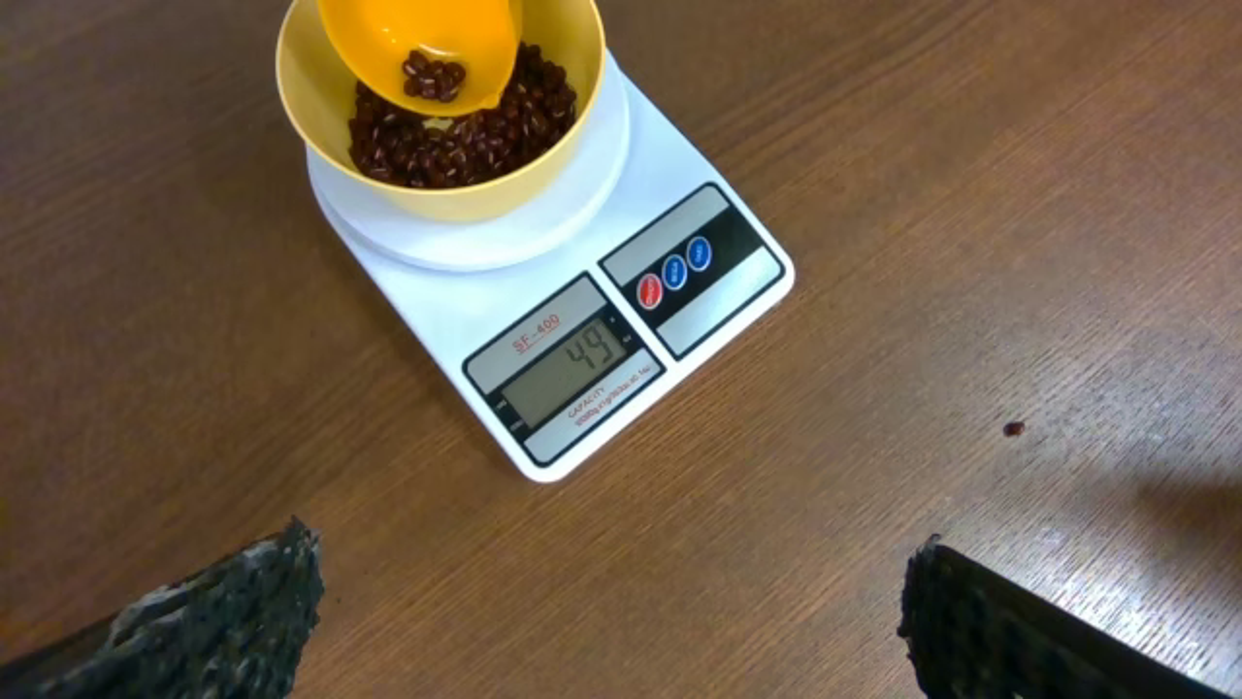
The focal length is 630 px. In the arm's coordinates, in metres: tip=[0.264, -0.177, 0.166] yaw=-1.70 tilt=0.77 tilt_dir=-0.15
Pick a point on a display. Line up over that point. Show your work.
Display: pixel (588, 352)
Spot straight below the gripper: (608, 561)
Error right in the picture ≈ -0.010 m
Error up in the picture ≈ 0.084 m
Picture right, in the arm's axes = (cos(yaw), sin(yaw)) = (cos(-1.70), sin(-1.70)) = (-0.129, -0.992)
Picture up, in the arm's axes = (-sin(yaw), cos(yaw)) = (0.992, -0.129)
Move = error right × picture right + error up × picture up = -0.010 × (-0.129, -0.992) + 0.084 × (0.992, -0.129) = (0.085, -0.001) m
New position = tip + move = (0.264, -0.177) + (0.085, -0.001) = (0.349, -0.178) m
Distance to move = √(0.085² + (-0.001)²) = 0.085 m
Lined up before the move (within 0.02 m)? 0.085 ≥ 0.02, so no
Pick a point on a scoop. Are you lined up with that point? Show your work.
Scoop: pixel (462, 30)
Spot straight below the gripper: (608, 561)
Error right in the picture ≈ -0.057 m
Error up in the picture ≈ 0.183 m
Picture right, in the arm's axes = (cos(yaw), sin(yaw)) = (cos(-1.70), sin(-1.70)) = (-0.129, -0.992)
Picture up, in the arm's axes = (-sin(yaw), cos(yaw)) = (0.992, -0.129)
Move = error right × picture right + error up × picture up = -0.057 × (-0.129, -0.992) + 0.183 × (0.992, -0.129) = (0.189, 0.033) m
New position = tip + move = (0.264, -0.177) + (0.189, 0.033) = (0.453, -0.144) m
Distance to move = √(0.189² + 0.033²) = 0.192 m
Lined up (within 0.02 m)? 0.192 ≥ 0.02, so no
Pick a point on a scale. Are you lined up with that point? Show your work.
Scale: pixel (571, 299)
Spot straight below the gripper: (608, 561)
Error right in the picture ≈ -0.018 m
Error up in the picture ≈ 0.107 m
Picture right, in the arm's axes = (cos(yaw), sin(yaw)) = (cos(-1.70), sin(-1.70)) = (-0.129, -0.992)
Picture up, in the arm's axes = (-sin(yaw), cos(yaw)) = (0.992, -0.129)
Move = error right × picture right + error up × picture up = -0.018 × (-0.129, -0.992) + 0.107 × (0.992, -0.129) = (0.108, 0.004) m
New position = tip + move = (0.264, -0.177) + (0.108, 0.004) = (0.372, -0.173) m
Distance to move = √(0.108² + 0.004²) = 0.108 m
Lined up (within 0.02 m)? 0.108 ≥ 0.02, so no
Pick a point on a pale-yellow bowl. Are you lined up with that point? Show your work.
Pale-yellow bowl: pixel (317, 105)
Spot straight below the gripper: (608, 561)
Error right in the picture ≈ -0.114 m
Error up in the picture ≈ 0.163 m
Picture right, in the arm's axes = (cos(yaw), sin(yaw)) = (cos(-1.70), sin(-1.70)) = (-0.129, -0.992)
Picture up, in the arm's axes = (-sin(yaw), cos(yaw)) = (0.992, -0.129)
Move = error right × picture right + error up × picture up = -0.114 × (-0.129, -0.992) + 0.163 × (0.992, -0.129) = (0.176, 0.092) m
New position = tip + move = (0.264, -0.177) + (0.176, 0.092) = (0.440, -0.085) m
Distance to move = √(0.176² + 0.092²) = 0.199 m
Lined up (within 0.02 m)? 0.199 ≥ 0.02, so no
